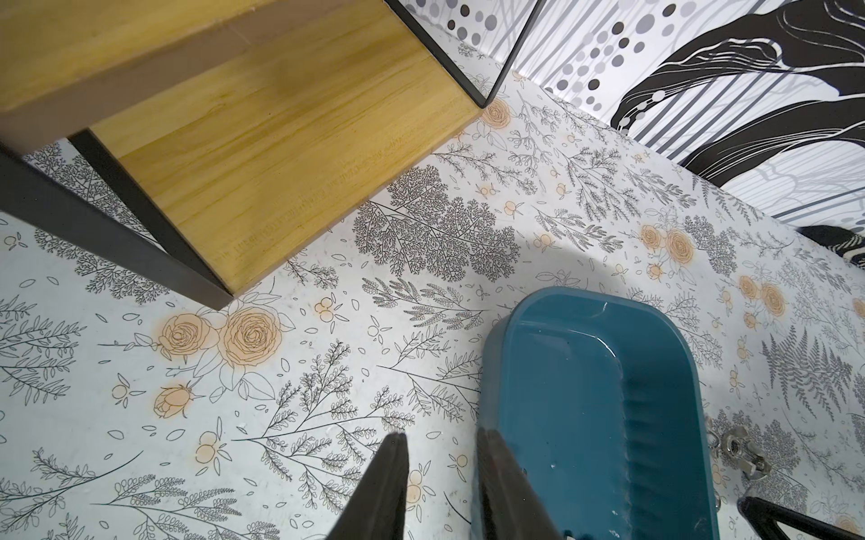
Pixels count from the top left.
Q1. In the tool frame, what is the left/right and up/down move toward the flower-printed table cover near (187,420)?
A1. Left: 15.9 centimetres, down: 8.0 centimetres.

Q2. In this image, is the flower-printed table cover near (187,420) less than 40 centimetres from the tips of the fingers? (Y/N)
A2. Y.

